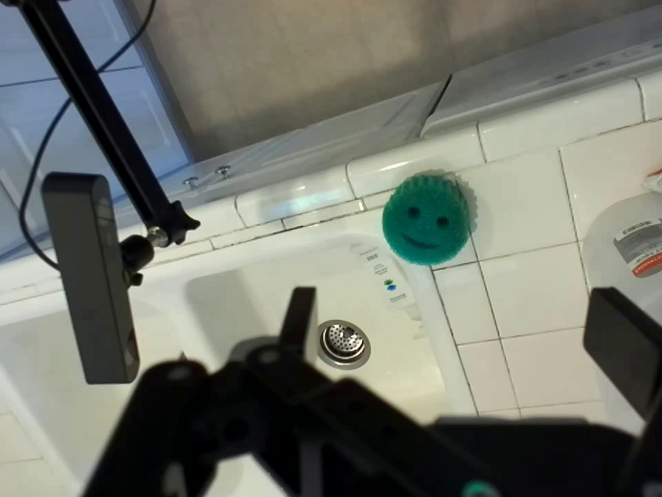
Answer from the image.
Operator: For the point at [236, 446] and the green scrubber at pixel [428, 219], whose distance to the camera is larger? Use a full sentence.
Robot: Measured from the camera, the farther of the point at [236, 446] and the green scrubber at pixel [428, 219] is the green scrubber at pixel [428, 219].
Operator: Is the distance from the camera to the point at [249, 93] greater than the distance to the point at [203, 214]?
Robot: Yes.
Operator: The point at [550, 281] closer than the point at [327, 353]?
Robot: Yes.
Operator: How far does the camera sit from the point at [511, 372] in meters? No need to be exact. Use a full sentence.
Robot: The distance between the lens and the point at [511, 372] is 0.65m.
